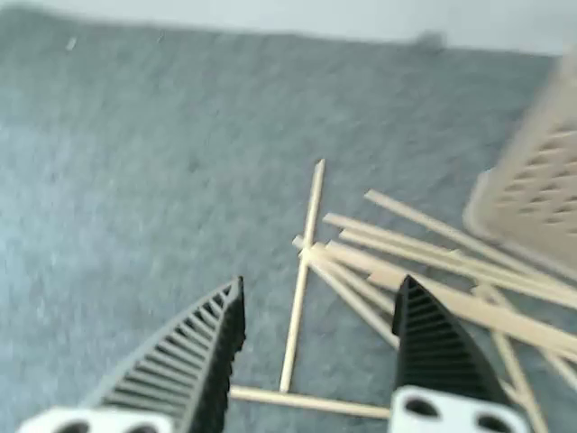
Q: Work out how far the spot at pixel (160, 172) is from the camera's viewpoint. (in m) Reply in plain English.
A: The distance from the camera to the spot at pixel (160, 172) is 0.359 meters.
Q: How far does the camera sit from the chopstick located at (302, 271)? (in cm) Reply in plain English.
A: The estimated depth of the chopstick located at (302, 271) from the camera is 30.6 centimeters.
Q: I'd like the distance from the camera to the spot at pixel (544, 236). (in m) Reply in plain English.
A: The spot at pixel (544, 236) appears at a camera distance of 0.297 meters.
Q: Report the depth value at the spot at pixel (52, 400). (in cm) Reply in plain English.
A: In this image, the depth of the spot at pixel (52, 400) is roughly 27.2 centimeters.
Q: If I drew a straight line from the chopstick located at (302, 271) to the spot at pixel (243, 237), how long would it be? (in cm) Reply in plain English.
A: The estimated distance from the spot at pixel (243, 237) to the chopstick located at (302, 271) is 5.6 centimeters.
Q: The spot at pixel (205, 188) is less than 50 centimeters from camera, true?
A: Yes.
